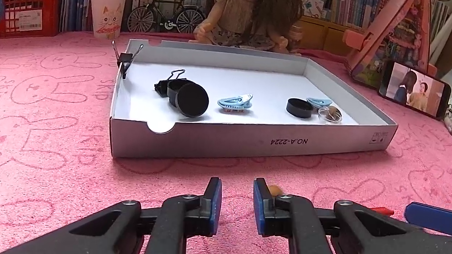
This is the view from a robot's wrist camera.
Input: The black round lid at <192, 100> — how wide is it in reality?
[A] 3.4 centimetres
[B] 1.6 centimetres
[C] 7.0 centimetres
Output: A
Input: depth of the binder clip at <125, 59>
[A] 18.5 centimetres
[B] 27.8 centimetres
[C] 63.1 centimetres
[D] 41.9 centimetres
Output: B
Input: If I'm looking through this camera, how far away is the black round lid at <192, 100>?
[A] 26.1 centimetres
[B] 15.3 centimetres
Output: A
